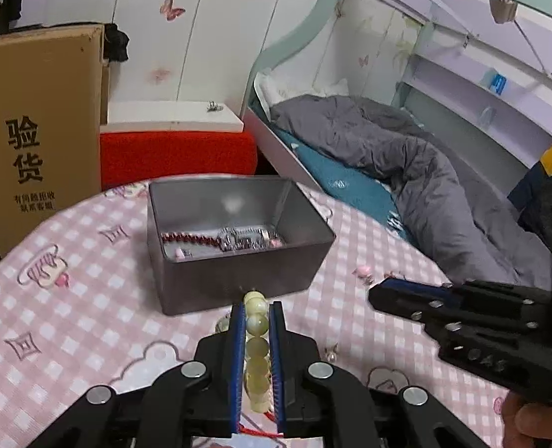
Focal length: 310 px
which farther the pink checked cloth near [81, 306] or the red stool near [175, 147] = The red stool.
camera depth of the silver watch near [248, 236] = 0.322 m.
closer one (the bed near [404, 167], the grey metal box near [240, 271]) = The grey metal box.
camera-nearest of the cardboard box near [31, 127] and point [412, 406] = Point [412, 406].
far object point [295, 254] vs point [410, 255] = Point [410, 255].
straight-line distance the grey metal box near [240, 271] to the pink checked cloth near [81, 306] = 0.136 m.
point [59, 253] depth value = 0.234 m.
